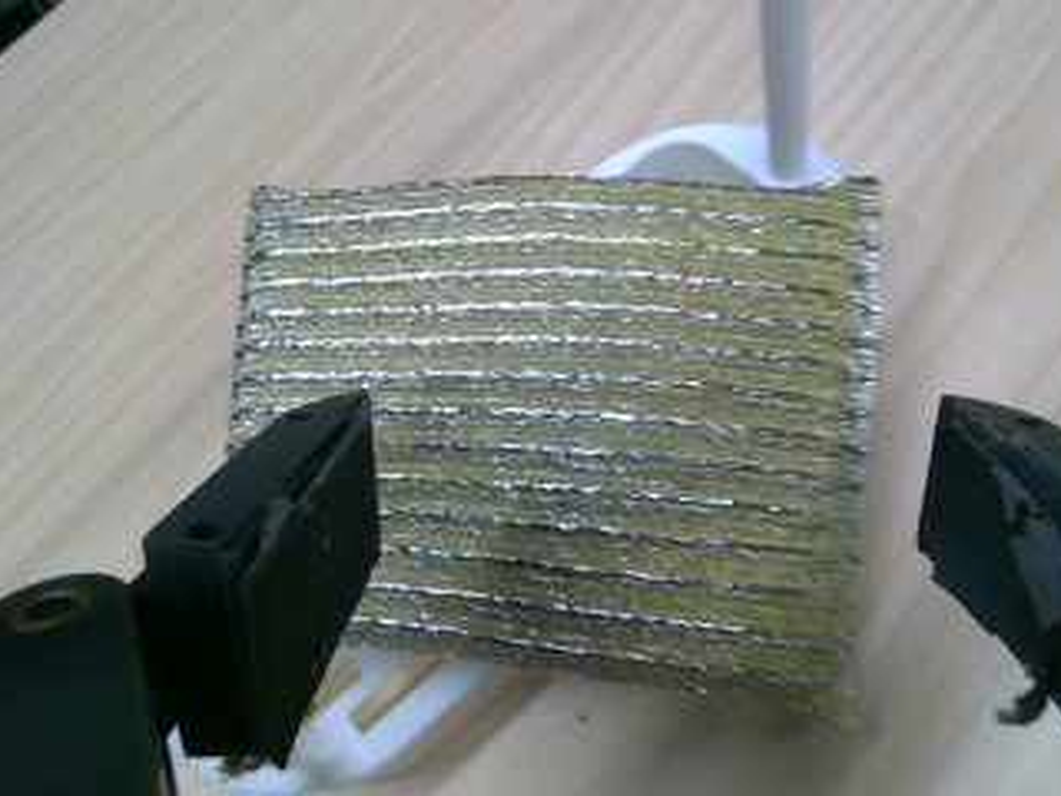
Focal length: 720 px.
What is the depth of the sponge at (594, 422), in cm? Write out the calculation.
True size ≈ 11.2 cm
Edge pixels: (232, 388), (862, 448)
Apparent size = √((862 − 232)² + (448 − 388)²) = 633 px
Distance = focal length × true size ÷ apparent size = 720 × 11.2 ÷ 633 = 12.7 cm
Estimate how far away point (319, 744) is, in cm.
14.2
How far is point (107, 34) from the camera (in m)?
0.278
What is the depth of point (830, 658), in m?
0.113
